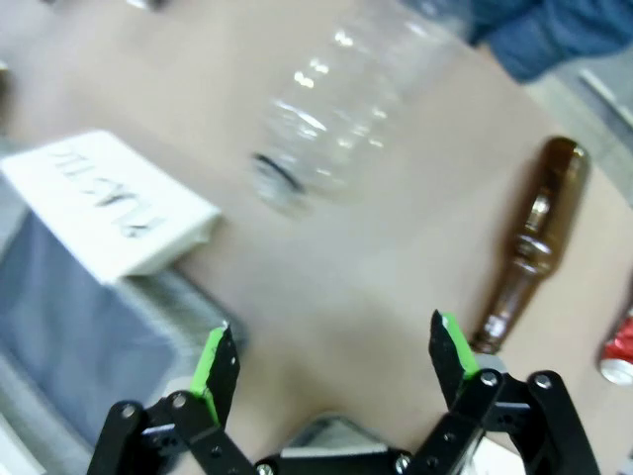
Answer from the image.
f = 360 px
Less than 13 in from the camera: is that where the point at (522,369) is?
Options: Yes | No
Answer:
Yes
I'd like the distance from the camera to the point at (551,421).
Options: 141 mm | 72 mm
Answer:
72 mm
